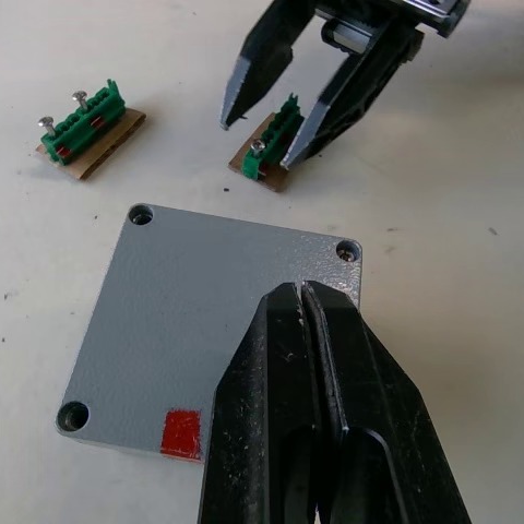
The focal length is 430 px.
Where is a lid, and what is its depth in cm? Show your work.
Position in the image: (203, 329)
Opposite edges: (191, 458), (233, 219)
Size in the image = √((233 − 191)² + (458 − 219)²) = 243 px
True size ≈ 6.6 cm
Depth = focal length × true size ÷ size in the image = 430 × 6.6 ÷ 243 = 11.7 cm
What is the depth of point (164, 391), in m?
0.106
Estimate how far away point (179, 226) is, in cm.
12.7
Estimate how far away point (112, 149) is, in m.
0.217
